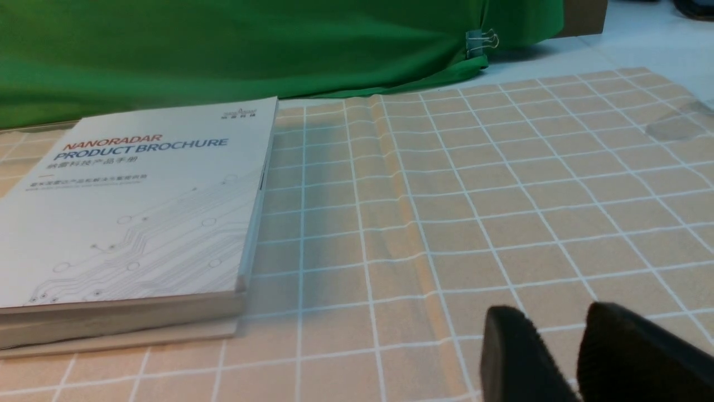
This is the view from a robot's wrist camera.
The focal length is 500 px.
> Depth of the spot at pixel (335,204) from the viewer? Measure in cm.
40.7 cm.
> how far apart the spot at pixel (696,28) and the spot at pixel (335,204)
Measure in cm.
That's roughly 51.9 cm.
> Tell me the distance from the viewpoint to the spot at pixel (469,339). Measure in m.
Around 0.286 m.
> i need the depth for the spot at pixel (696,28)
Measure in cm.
Roughly 61.3 cm.
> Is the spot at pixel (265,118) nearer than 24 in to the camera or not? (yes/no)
yes
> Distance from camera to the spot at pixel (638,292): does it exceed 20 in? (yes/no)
no
